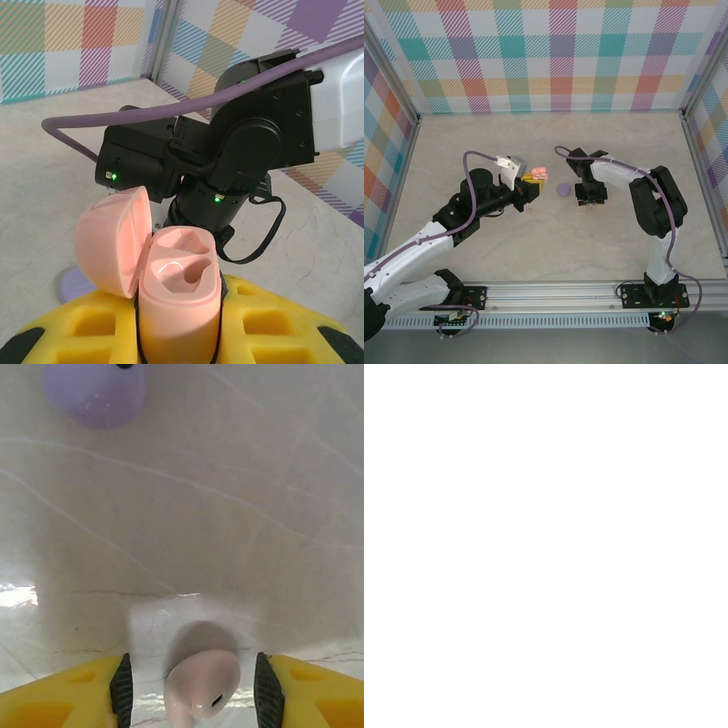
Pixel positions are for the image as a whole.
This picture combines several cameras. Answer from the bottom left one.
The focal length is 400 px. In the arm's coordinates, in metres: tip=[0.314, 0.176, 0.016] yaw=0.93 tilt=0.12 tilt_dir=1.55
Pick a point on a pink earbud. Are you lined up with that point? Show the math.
Pink earbud: at (202, 671)
Spot straight below the gripper: (193, 675)
Gap right in the image ~ 0.002 m
Gap up in the image ~ 0.001 m
Image right, in the arm's axes = (cos(yaw), sin(yaw)) = (cos(0.93), sin(0.93)) = (0.598, 0.802)
Image up, in the arm's axes = (-sin(yaw), cos(yaw)) = (-0.802, 0.598)
Move = gap right * image right + gap up * image up = 0.002 * (0.598, 0.802) + 0.001 * (-0.802, 0.598) = (0.000, 0.002) m
New position = tip + move = (0.314, 0.176) + (0.000, 0.002) = (0.314, 0.178) m
Distance to move = sqrt(0.000**2 + 0.002**2) = 0.002 m
Lined up (within 0.02 m)? 0.002 < 0.02, so yes
